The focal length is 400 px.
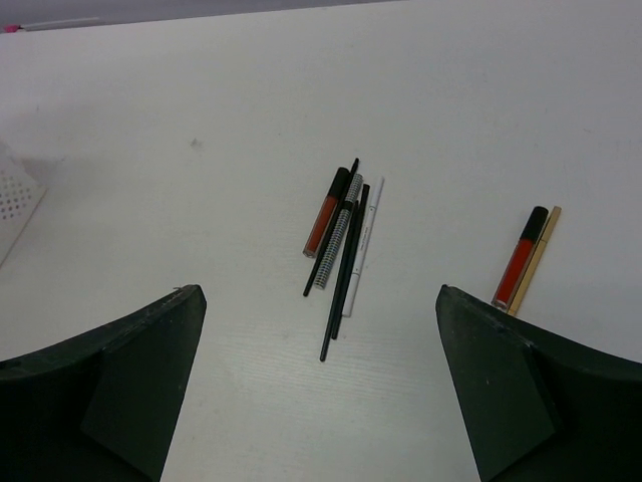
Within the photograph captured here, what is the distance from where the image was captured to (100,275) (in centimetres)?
42.0

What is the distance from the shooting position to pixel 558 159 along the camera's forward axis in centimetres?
38.2

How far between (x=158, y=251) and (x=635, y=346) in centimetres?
43.4

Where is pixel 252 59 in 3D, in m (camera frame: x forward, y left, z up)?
(0.541, 0.090, 0.247)

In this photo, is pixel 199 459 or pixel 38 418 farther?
pixel 199 459

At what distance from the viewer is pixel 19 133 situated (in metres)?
0.564

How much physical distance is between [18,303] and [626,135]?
649 millimetres

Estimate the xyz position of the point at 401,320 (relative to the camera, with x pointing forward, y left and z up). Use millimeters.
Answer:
(339, -72, -70)

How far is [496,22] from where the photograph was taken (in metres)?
0.486

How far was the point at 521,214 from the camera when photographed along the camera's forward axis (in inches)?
14.30

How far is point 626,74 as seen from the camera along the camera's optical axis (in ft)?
1.355

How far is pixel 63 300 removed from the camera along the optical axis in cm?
41.4

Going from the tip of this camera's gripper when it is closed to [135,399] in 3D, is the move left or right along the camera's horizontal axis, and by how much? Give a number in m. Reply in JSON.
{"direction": "left", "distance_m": 0.045}

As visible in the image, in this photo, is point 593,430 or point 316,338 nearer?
point 593,430

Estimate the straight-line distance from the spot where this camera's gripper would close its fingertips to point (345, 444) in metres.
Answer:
0.207

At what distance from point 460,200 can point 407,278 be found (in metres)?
0.097

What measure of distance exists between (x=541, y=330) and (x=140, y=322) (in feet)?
0.331

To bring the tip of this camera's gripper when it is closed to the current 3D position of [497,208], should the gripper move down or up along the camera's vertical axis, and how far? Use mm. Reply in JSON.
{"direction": "up", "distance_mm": 50}

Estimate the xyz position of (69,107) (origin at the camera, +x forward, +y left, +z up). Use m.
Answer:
(0.570, 0.361, 0.191)

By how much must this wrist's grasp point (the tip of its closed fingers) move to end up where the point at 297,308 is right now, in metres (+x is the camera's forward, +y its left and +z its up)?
(0.213, 0.018, -0.042)

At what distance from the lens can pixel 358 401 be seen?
1.034 ft

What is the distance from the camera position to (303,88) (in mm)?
495

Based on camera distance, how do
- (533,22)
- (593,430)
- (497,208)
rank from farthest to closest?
(533,22), (497,208), (593,430)

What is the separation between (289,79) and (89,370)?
0.489 m

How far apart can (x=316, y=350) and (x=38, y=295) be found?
31.4 cm

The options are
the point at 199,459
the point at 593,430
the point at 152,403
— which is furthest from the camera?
the point at 199,459

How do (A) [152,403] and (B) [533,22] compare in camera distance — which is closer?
(A) [152,403]
